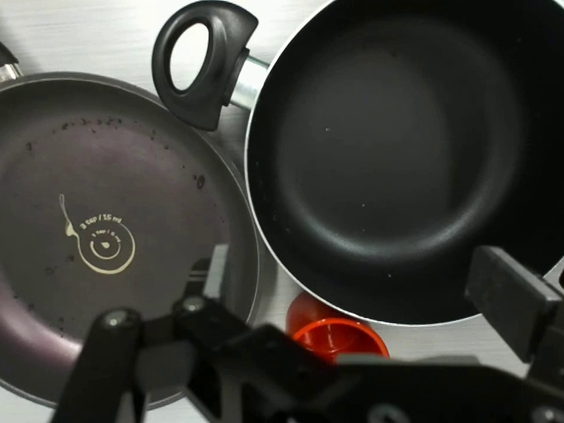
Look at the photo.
Looking through the camera, point 215,20 is about eleven inches away.
The depth of point 349,258 is sixteen inches.
The camera sees point 339,131 at a depth of sixteen inches.
In camera coordinates, point 81,34 has a depth of fifteen inches.
The camera sees point 509,294 at a depth of five inches.
The distance from the camera to point 474,259 is six inches.
The z-distance from the camera to point 205,85 is eleven inches.
The segment joining point 215,20 and point 509,294 has a length of nine inches.
